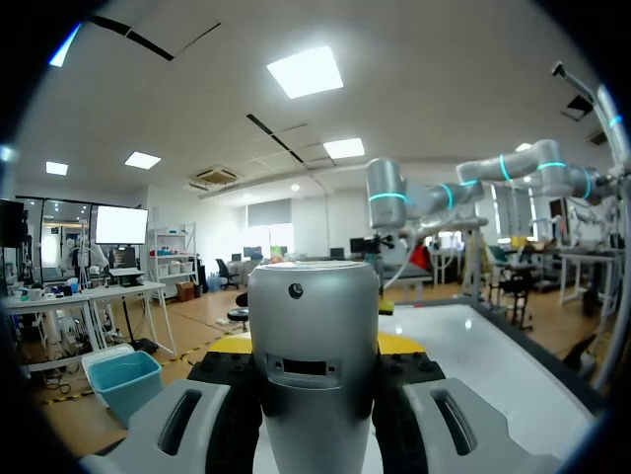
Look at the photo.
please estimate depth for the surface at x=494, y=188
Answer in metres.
The depth is 4.001 m.
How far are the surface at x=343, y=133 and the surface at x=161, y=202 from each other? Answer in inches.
Close to 165.2 in.
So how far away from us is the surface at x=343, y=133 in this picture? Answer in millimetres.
It's roughly 2771 mm from the lens.
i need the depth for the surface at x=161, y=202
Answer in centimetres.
Estimated at 374.2 cm.
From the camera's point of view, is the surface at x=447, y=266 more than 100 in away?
Yes
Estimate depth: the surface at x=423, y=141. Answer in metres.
The surface at x=423, y=141 sits about 2.852 m away.
